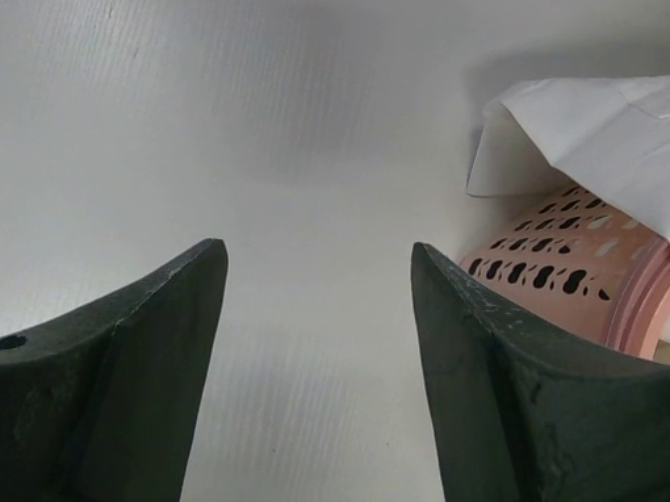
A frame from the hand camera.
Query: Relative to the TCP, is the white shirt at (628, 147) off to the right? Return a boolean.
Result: True
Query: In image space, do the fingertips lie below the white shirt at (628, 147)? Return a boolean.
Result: True.
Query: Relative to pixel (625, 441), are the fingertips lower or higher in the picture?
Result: Higher.
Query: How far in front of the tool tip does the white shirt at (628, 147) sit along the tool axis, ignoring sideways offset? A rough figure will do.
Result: 8 cm.
